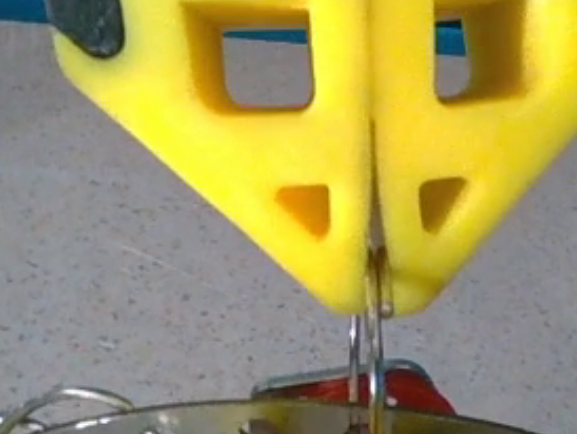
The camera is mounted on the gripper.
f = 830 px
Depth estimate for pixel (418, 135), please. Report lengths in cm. ~7.1 cm
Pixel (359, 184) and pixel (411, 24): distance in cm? ~1.5 cm
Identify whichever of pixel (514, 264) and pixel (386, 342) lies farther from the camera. pixel (514, 264)
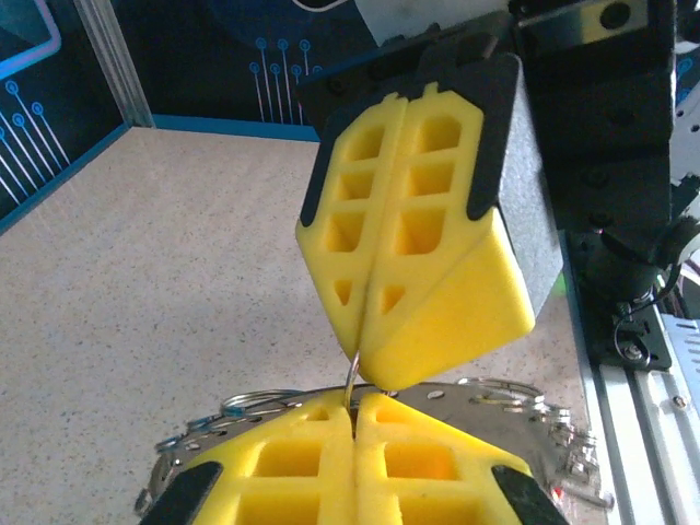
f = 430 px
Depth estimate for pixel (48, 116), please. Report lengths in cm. ~64.5 cm
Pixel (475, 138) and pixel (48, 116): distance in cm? ~76.8 cm
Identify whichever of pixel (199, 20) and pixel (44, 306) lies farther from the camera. pixel (199, 20)
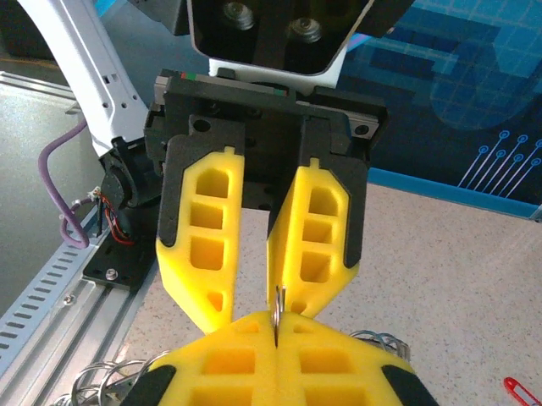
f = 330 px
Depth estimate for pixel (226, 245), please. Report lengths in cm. ~10.6 cm
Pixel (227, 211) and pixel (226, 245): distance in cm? ~1.1 cm
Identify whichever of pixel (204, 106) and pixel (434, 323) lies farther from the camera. pixel (434, 323)
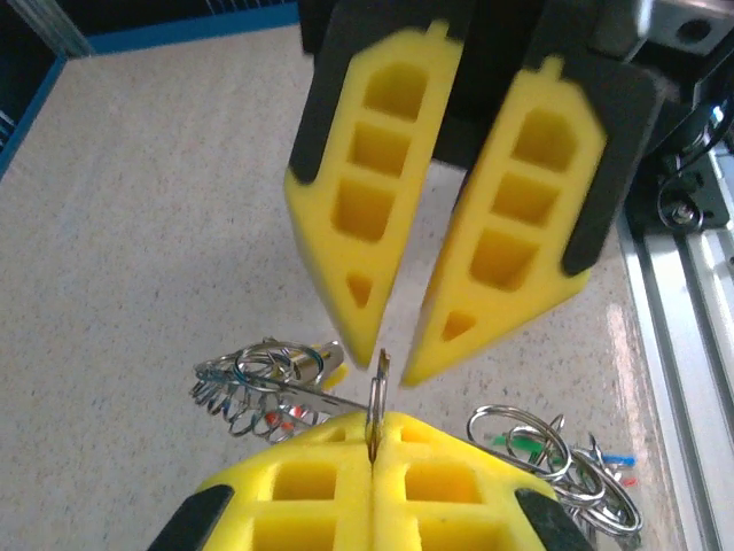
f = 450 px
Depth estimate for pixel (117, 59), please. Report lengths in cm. ~64.2 cm
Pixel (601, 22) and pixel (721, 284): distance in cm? ~33.8 cm
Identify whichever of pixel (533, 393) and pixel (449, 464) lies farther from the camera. pixel (533, 393)
